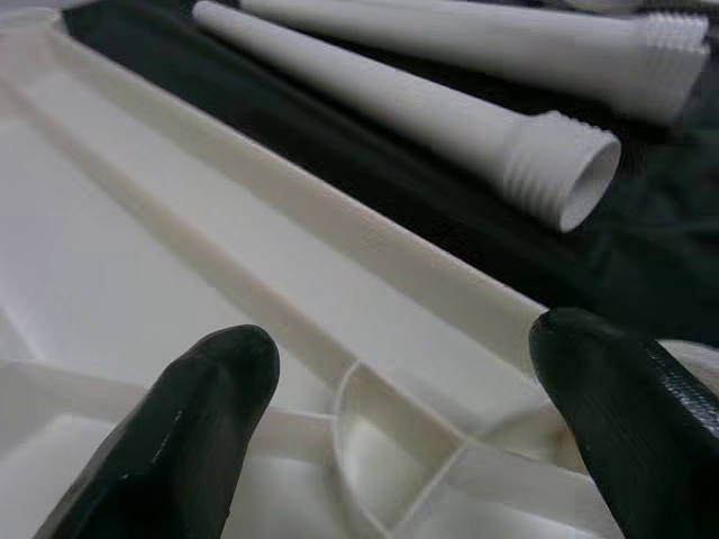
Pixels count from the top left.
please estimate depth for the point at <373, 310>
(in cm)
15.1 centimetres

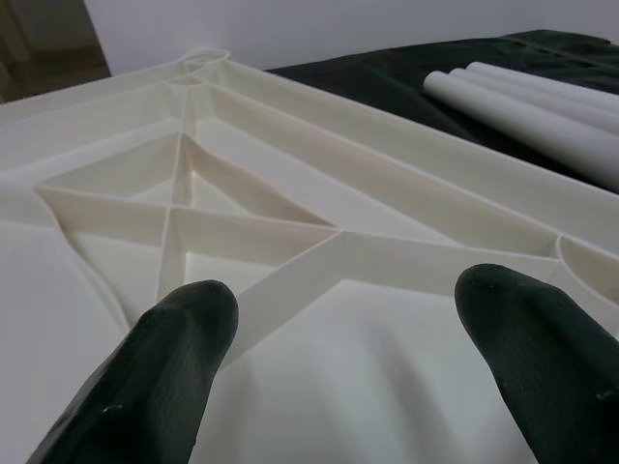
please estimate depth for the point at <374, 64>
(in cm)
44.7 centimetres

